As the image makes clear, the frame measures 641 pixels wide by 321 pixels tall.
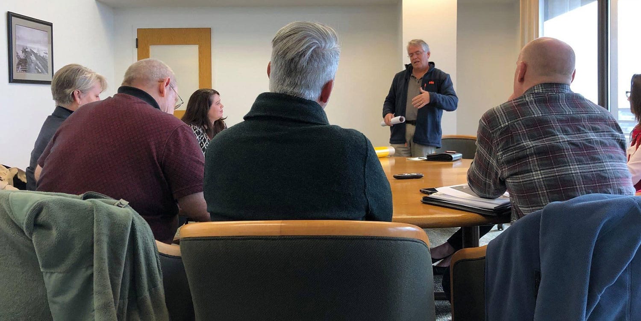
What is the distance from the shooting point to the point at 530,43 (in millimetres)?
1573

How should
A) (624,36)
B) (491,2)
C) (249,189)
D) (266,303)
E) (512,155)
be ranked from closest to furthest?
1. (266,303)
2. (249,189)
3. (512,155)
4. (624,36)
5. (491,2)

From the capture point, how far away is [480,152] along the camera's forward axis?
154 cm

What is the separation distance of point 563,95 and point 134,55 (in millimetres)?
6034

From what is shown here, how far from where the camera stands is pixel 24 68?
4.66 metres

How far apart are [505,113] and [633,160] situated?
3.76ft

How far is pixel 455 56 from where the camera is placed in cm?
552

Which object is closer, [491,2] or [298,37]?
[298,37]

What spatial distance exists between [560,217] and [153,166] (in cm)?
122

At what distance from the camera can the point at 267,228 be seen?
32.9 inches

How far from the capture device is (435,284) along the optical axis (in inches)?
110

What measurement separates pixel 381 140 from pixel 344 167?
18.2 feet

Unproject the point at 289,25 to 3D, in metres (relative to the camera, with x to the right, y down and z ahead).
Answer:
(-0.08, -0.34, 1.25)

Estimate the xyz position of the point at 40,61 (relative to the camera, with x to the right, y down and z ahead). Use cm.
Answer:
(-280, -99, 489)

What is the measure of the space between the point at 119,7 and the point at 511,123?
612 centimetres

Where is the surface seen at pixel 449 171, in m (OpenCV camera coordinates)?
(0.63, 0.05, 2.36)

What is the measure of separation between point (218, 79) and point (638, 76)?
16.1ft

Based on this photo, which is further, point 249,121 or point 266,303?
point 249,121

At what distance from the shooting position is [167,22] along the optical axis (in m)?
6.36

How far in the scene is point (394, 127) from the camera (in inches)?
176

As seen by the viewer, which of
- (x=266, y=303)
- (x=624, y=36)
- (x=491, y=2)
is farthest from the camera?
(x=491, y=2)

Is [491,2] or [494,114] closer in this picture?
[494,114]

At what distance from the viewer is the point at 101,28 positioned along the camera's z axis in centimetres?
607
